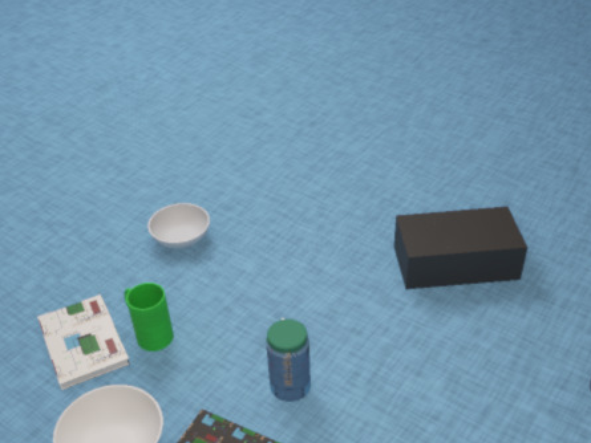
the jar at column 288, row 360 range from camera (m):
1.19
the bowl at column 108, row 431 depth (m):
1.23
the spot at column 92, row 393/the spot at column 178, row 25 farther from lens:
spot at column 178, row 25
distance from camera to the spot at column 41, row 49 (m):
2.32
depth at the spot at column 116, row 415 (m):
1.25
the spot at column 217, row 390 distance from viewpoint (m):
1.29
